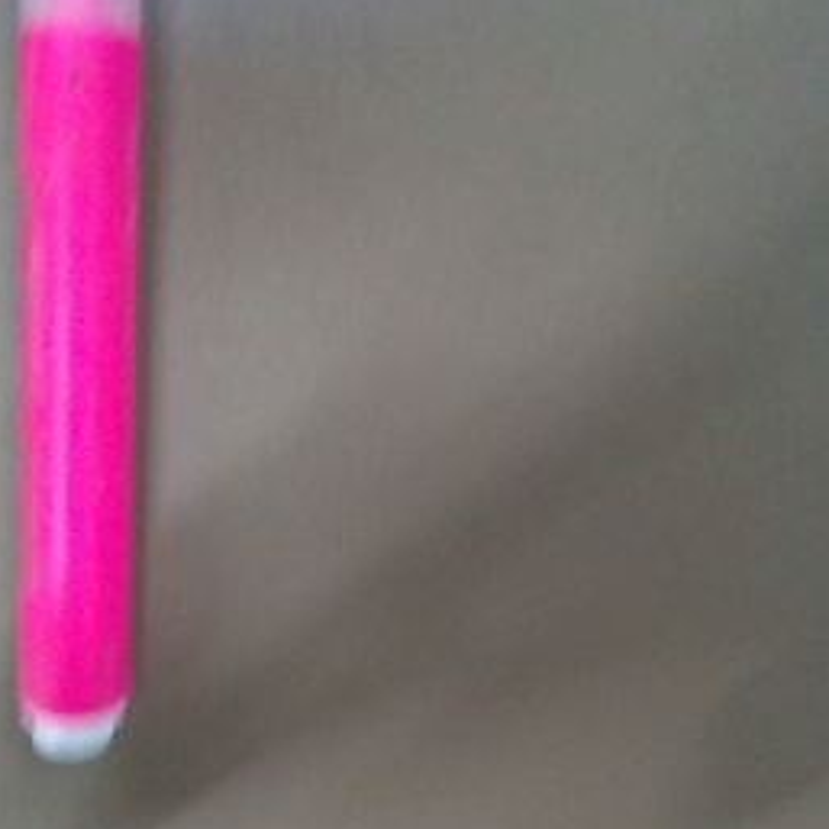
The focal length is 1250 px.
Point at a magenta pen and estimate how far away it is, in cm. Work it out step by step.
Pixel: (79, 301)
Endpoints: (22, 271), (141, 273)
Size in the image = sqrt((141 - 22)^2 + (273 - 271)^2) = 119 px
Physical size ≈ 1.6 cm
Distance from the camera = focal length * physical size / size in the image = 1250 * 1.6 / 119 = 16.8 cm
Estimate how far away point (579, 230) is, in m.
0.174
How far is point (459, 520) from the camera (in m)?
0.185
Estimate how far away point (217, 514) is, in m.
0.185
